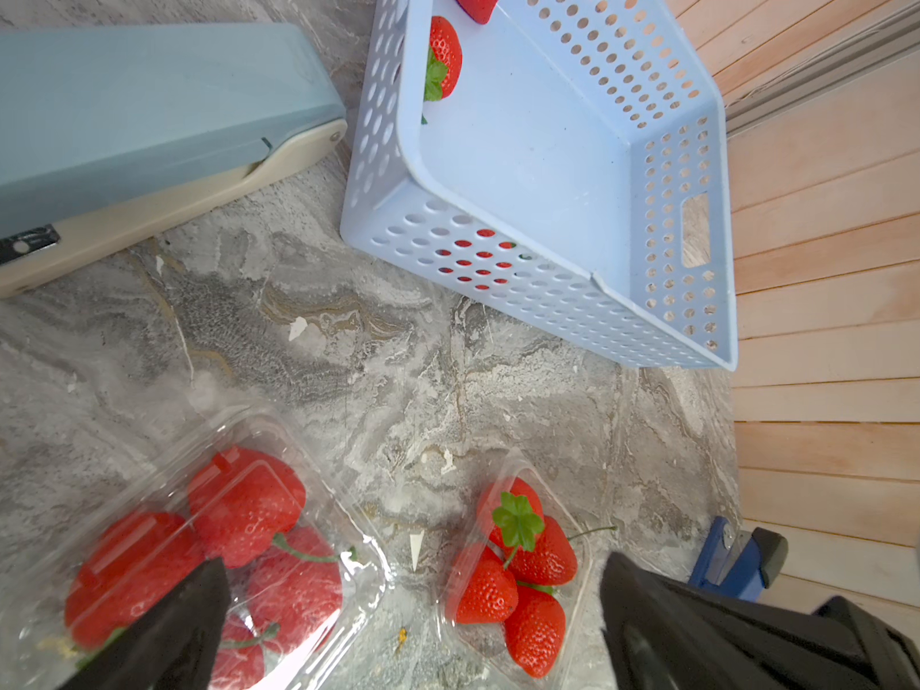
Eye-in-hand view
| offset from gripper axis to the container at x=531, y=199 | right: 0.095m / up: 0.051m |
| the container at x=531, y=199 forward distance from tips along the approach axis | 0.263m |
